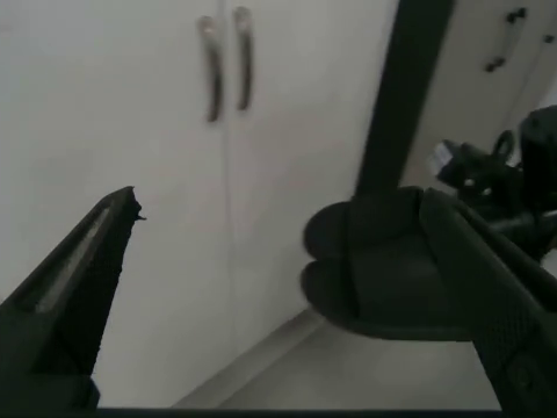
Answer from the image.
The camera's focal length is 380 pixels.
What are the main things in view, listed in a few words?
White cabinet doors, metal handles, dark slipper-like object, gripper jaws
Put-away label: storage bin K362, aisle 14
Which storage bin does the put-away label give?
The label gives storage bin K362.
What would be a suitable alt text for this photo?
A dim, tilted view from a gripper facing white furniture, with dark equipment on the right.
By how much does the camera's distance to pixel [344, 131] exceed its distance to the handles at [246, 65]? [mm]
138
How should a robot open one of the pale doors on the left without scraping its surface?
Grip the curved metal handle gently and pull the door outward slowly.
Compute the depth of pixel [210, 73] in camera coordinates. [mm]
242
